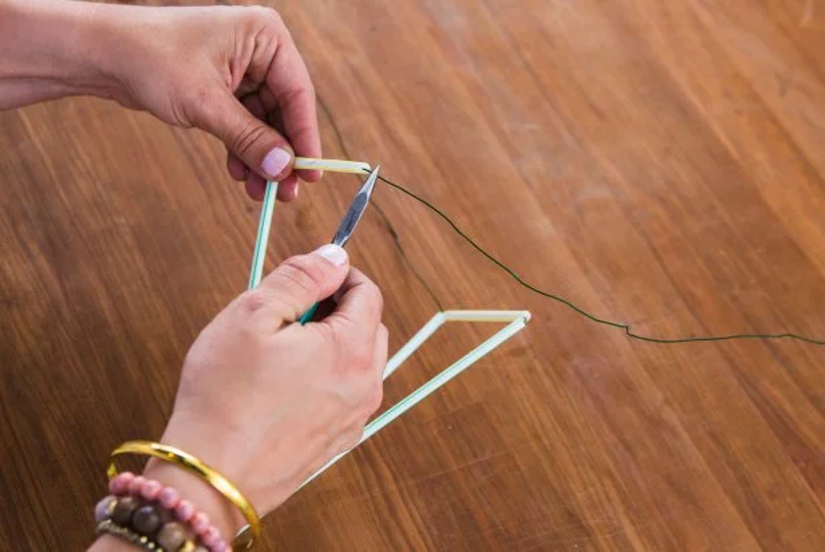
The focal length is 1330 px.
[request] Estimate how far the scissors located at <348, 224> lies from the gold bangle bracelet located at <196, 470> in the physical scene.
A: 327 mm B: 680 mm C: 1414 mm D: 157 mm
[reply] D
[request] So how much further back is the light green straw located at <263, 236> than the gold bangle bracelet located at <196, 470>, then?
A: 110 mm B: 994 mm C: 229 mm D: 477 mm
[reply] A
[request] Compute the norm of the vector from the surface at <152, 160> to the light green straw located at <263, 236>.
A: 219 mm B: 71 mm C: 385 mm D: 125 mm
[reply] D
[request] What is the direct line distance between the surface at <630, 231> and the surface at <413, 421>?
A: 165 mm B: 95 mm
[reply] A
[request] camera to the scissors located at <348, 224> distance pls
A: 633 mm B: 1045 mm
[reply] A
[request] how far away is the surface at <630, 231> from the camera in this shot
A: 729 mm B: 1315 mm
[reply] A
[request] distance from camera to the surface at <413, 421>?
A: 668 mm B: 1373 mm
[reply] A
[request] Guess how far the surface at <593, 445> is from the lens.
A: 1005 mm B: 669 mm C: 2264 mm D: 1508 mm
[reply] B
